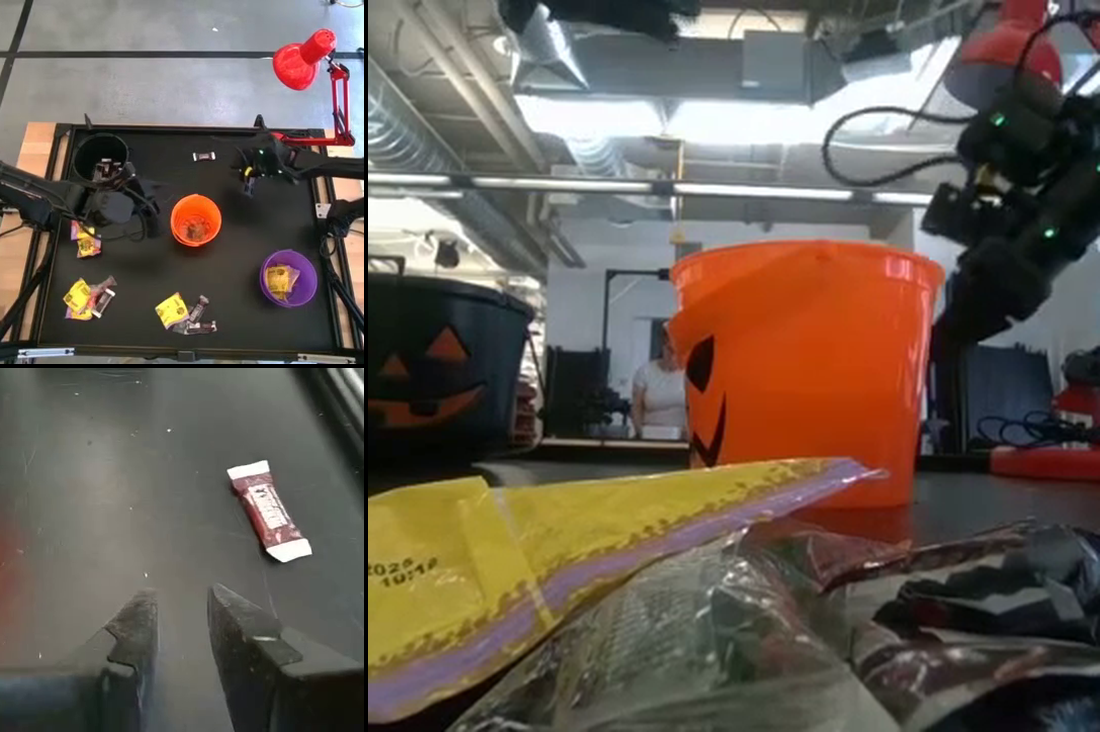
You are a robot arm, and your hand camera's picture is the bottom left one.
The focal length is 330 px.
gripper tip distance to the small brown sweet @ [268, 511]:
14.8 centimetres.
